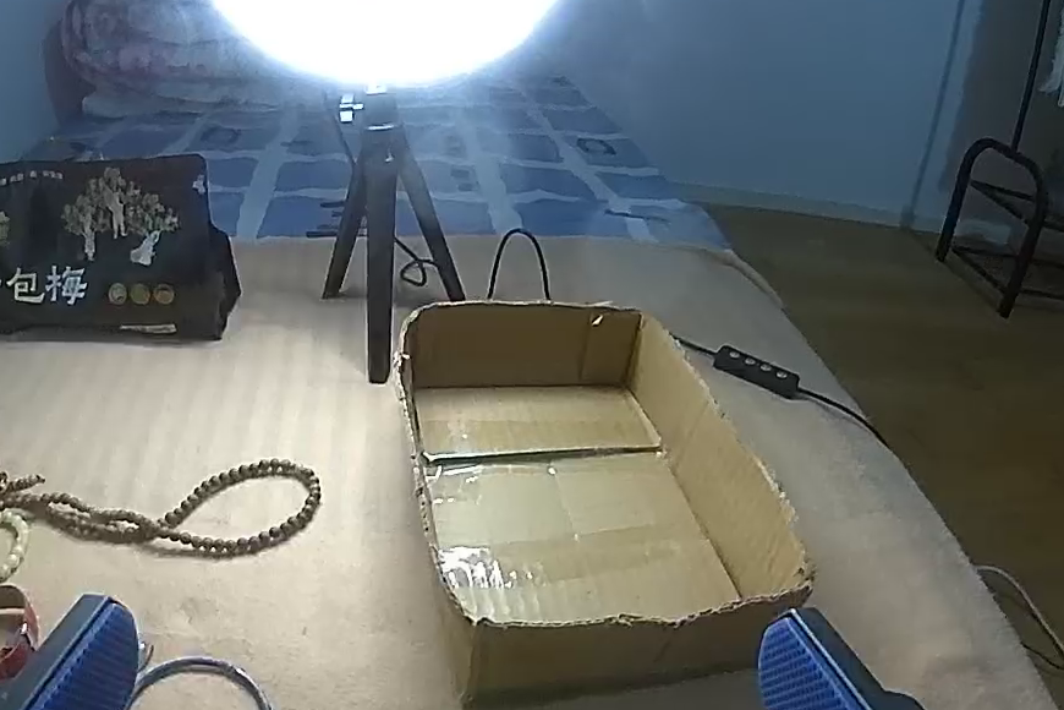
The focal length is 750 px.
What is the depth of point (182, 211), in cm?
52.0
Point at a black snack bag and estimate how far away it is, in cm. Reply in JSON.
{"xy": [51, 242], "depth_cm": 52.9}
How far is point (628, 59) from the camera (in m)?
1.693
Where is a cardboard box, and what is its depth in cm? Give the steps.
Location: (608, 540)
Endpoints: (422, 513), (757, 459)
Apparent size = √((757 - 422)² + (513 - 459)²) = 339 px
Physical size ≈ 18.7 cm
Distance from the camera = focal length × physical size / apparent size = 750 × 18.7 / 339 = 41.4 cm
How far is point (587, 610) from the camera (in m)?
0.357
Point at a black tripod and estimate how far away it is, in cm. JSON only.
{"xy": [384, 159], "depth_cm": 51.4}
